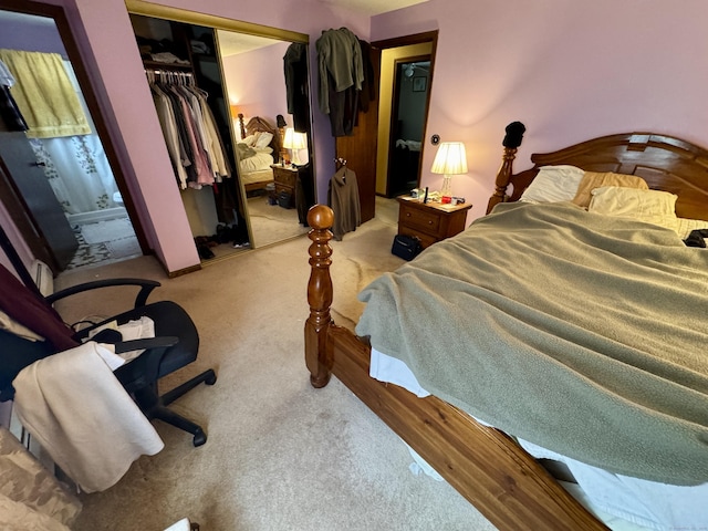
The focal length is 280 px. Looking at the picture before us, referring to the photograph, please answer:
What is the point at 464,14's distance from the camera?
2.37 metres

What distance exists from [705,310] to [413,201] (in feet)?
6.43

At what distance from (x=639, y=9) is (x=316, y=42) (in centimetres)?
234

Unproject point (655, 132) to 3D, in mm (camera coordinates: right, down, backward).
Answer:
(1933, -855, -1820)

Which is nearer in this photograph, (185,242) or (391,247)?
(185,242)

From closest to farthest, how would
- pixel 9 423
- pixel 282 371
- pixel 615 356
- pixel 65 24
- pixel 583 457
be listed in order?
pixel 583 457 → pixel 615 356 → pixel 9 423 → pixel 282 371 → pixel 65 24

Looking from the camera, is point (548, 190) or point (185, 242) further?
point (185, 242)

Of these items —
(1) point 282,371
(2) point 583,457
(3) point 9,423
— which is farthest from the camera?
(1) point 282,371

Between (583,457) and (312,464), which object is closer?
(583,457)

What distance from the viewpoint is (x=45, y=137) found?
3215 millimetres

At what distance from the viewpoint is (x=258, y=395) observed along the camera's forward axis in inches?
58.6

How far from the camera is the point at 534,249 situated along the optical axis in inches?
54.0

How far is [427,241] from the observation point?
270cm

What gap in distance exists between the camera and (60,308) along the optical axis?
212cm

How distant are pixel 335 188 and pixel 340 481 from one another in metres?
2.54

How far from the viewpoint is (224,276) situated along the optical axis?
257cm

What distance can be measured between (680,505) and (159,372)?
148cm

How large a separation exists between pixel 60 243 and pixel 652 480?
409 cm

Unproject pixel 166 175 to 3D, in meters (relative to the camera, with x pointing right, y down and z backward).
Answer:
(-1.48, -0.71, -2.24)

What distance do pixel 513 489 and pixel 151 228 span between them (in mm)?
3016

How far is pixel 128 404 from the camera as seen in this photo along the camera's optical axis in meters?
0.95

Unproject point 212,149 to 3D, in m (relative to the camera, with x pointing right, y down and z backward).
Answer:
(-1.26, -1.03, -2.54)

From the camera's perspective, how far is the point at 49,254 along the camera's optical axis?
8.24 feet
